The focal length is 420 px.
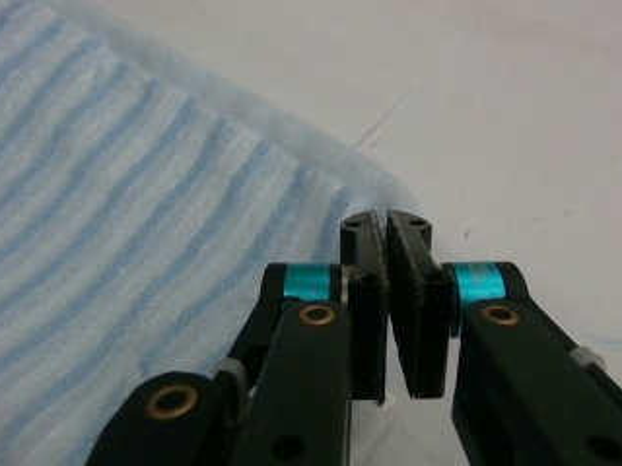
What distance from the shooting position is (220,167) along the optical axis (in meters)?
0.173

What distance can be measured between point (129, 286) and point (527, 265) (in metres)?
0.141

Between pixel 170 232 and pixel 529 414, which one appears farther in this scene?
pixel 170 232

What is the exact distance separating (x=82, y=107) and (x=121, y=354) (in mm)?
126

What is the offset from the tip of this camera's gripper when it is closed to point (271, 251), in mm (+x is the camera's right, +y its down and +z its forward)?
(-30, 0, 39)

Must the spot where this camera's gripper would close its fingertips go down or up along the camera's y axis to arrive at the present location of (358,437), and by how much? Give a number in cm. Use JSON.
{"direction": "down", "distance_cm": 5.4}

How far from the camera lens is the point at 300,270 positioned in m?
0.085

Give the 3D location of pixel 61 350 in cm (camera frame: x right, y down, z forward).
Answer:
(-7.7, 3.7, 13.6)

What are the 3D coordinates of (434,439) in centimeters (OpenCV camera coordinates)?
(3.6, 6.1, 12.2)

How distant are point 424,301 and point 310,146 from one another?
0.376 ft

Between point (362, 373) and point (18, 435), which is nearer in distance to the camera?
point (362, 373)

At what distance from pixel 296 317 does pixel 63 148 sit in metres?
0.167

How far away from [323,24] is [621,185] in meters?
0.165

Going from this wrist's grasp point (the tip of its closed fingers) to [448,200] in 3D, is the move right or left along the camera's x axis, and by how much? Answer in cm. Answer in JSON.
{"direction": "right", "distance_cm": 3.8}

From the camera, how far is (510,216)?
0.157 metres

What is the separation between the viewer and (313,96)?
200 millimetres

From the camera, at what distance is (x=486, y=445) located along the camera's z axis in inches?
2.52

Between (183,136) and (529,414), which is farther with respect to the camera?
(183,136)

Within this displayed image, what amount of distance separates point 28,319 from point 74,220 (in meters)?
0.044

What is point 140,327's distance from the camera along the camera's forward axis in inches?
5.43

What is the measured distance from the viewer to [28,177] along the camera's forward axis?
187 mm

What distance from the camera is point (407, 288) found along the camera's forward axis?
3.29 inches

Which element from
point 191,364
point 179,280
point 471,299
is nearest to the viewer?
point 471,299

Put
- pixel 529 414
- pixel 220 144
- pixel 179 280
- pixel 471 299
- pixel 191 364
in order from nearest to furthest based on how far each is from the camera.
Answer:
pixel 529 414 → pixel 471 299 → pixel 191 364 → pixel 179 280 → pixel 220 144

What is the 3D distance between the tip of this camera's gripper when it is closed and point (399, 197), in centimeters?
6.0

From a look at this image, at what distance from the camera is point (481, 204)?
0.527 feet

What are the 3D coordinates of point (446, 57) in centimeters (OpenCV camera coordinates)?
(6.7, -8.8, 20.6)
